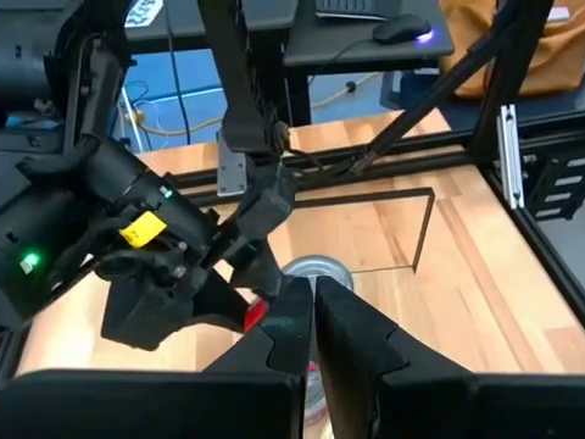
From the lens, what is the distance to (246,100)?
520 mm

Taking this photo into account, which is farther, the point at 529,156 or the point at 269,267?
the point at 529,156

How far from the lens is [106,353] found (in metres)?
0.507

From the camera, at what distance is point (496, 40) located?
518mm

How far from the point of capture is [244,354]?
61 mm

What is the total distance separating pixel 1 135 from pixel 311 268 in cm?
30.5

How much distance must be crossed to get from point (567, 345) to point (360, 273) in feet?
0.818

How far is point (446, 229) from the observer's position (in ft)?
1.903

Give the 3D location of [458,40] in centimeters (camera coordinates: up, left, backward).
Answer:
(53.6, -49.9, -120.1)

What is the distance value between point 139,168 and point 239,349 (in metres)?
0.199

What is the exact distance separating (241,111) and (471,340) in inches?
16.05

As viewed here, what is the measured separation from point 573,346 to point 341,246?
29.7 cm

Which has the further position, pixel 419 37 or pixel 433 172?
pixel 419 37

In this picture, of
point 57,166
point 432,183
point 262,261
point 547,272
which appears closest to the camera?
point 57,166

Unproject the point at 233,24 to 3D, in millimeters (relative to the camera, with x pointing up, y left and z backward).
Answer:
(221, 67, -446)

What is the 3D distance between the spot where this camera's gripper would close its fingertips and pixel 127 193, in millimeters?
161

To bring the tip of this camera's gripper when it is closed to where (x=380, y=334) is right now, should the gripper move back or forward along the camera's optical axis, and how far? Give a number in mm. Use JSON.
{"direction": "back", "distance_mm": 41}

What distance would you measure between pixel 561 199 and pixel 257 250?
71.7 centimetres

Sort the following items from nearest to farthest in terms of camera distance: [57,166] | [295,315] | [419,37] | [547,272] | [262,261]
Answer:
1. [295,315]
2. [57,166]
3. [262,261]
4. [547,272]
5. [419,37]

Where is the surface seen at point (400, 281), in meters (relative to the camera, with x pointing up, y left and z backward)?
(-0.082, -0.143, -0.531)

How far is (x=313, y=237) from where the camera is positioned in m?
0.596

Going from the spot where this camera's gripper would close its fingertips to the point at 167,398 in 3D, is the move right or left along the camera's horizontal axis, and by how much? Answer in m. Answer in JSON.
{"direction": "left", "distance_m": 0.017}

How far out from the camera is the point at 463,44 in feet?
3.932

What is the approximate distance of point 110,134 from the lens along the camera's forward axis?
22.6 centimetres

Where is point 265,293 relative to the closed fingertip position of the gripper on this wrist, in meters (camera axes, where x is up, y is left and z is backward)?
(-0.035, 0.027, -0.184)

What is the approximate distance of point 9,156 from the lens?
0.644 ft

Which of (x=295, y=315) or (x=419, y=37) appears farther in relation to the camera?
(x=419, y=37)
